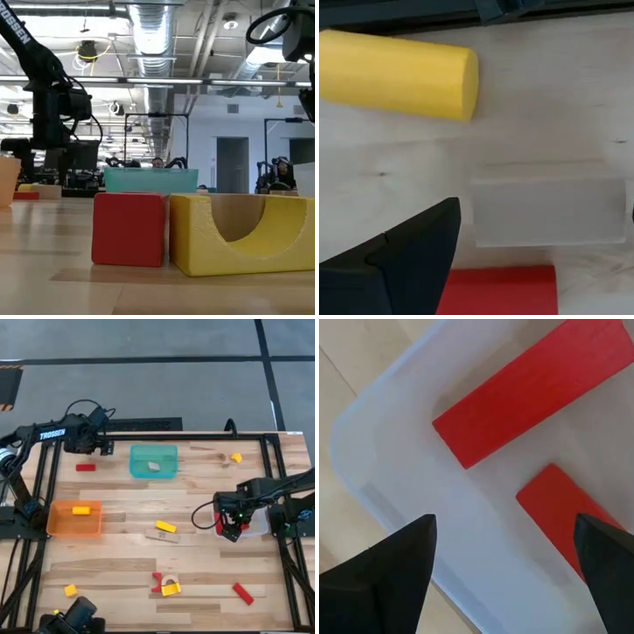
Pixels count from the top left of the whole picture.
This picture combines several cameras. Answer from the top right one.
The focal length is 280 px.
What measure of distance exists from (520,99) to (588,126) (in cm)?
3.6

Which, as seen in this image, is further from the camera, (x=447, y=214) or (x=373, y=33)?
(x=373, y=33)

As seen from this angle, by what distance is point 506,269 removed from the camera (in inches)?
5.90

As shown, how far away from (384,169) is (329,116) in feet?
0.126

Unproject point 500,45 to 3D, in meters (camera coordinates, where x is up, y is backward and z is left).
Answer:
(0.053, -0.135, -0.012)

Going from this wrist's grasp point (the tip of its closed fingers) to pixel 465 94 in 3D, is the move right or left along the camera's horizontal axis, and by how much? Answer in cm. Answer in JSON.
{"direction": "left", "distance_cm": 3.1}

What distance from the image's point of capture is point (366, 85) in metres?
0.119

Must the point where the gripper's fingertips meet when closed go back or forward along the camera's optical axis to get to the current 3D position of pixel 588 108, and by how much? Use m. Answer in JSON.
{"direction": "forward", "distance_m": 0.024}

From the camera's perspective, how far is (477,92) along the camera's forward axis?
14.0 cm

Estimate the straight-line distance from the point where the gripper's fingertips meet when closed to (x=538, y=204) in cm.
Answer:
1.0

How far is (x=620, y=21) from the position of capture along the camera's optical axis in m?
0.122

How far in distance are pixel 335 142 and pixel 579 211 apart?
12.8cm

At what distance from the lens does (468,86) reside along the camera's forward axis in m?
0.119

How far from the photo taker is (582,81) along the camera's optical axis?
0.129m

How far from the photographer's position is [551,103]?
0.134m

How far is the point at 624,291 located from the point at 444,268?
0.351 ft

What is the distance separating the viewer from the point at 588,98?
13.0 centimetres

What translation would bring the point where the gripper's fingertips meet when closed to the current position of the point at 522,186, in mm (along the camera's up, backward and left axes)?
(8, -11, 8)

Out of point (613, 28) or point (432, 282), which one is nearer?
point (432, 282)

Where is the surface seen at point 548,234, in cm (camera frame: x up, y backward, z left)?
(-3.3, -11.8, -3.1)

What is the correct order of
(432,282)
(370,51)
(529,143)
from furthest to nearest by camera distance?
(529,143) → (370,51) → (432,282)

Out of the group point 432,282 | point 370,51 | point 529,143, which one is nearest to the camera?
point 432,282

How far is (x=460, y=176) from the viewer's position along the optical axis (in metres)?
0.148

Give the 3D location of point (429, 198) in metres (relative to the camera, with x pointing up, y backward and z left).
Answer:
(-0.021, -0.154, 0.024)

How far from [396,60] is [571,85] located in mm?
77

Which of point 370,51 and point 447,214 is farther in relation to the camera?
point 370,51

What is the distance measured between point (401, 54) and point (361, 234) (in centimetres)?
10.1
